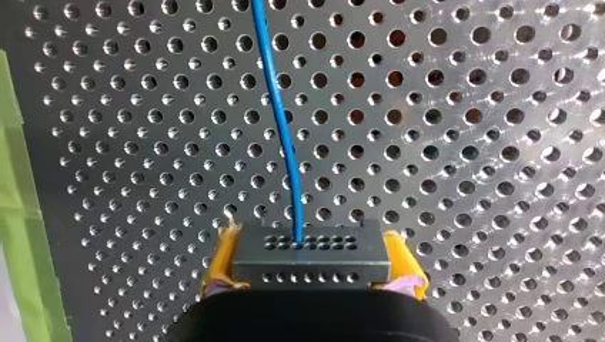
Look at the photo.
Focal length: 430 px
Input: please estimate depth for the spot at pixel <347, 215>
Measure in inches.
Output: 10 in
Input: What is the depth value of the spot at pixel <525, 261>, in inches?
Output: 10 in
Input: How far off is the spot at pixel <86, 89> from the spot at pixel <6, 150>, in inches?
Output: 3 in
Input: Which has the lower depth value, the spot at pixel <29, 318> or the spot at pixel <86, 89>?
Output: the spot at pixel <86, 89>
